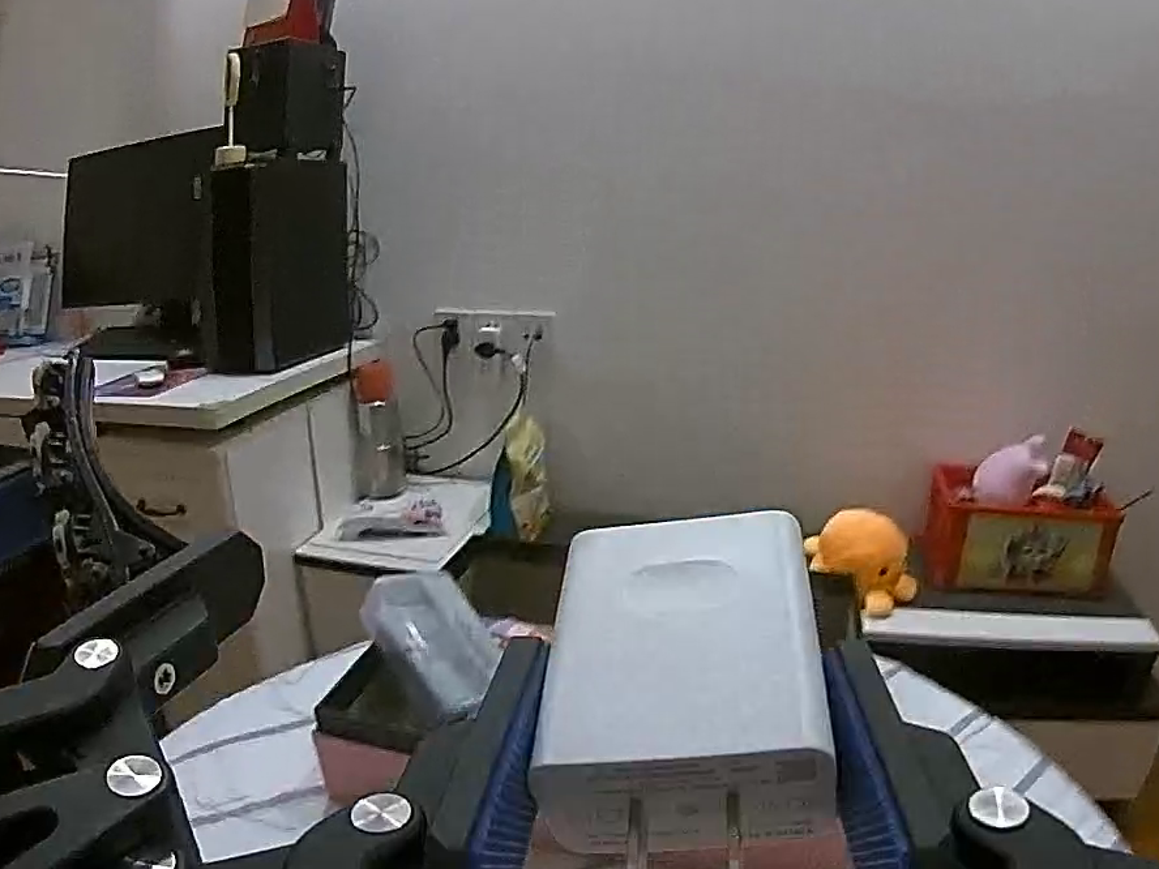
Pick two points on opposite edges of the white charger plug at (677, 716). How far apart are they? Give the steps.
Actual span ~ 3.7 cm
Opposite edges: (537, 730), (828, 702)
Span in the image = sqrt((828 - 537)**2 + (730 - 702)**2) = 292 px
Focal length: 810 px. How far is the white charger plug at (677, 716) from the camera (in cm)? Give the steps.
Depth = focal length * actual span / span in the image = 810 * 3.7 / 292 = 10.3 cm
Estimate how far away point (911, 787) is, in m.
0.08
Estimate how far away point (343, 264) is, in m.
1.40
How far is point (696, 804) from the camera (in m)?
0.10
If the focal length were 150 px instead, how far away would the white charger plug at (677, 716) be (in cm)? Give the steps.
Depth = focal length * actual span / span in the image = 150 * 3.7 / 292 = 1.9 cm
